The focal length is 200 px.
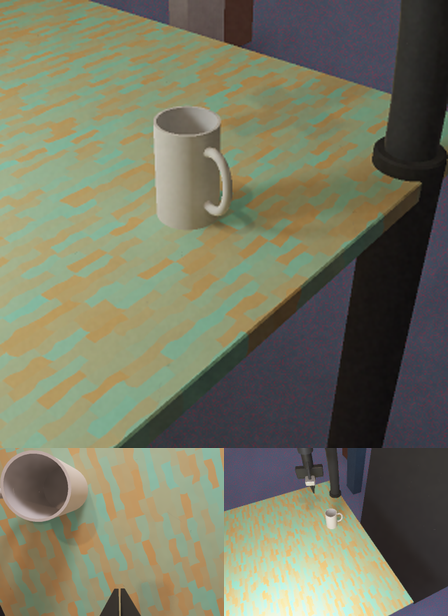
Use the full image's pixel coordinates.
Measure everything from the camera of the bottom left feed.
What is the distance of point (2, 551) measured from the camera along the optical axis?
33.6 centimetres

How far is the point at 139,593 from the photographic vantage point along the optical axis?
34.2 cm

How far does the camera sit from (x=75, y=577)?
0.340 m

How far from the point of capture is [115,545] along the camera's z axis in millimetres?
328

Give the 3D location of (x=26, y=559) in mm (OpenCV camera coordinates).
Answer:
(-136, 45, 337)

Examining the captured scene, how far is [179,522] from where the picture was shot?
0.318 m

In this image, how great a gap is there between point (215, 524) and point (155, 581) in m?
0.133

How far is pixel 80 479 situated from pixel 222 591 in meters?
0.291

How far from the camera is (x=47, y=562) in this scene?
33.7 centimetres

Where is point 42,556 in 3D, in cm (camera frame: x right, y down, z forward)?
(-11.0, 3.9, 33.6)

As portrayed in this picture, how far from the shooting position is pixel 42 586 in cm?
34.5

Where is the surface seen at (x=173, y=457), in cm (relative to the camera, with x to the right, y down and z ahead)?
(9.3, -11.2, 30.0)

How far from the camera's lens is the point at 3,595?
0.350 meters

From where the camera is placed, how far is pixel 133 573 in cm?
33.6

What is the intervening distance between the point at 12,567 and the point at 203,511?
1.042 feet
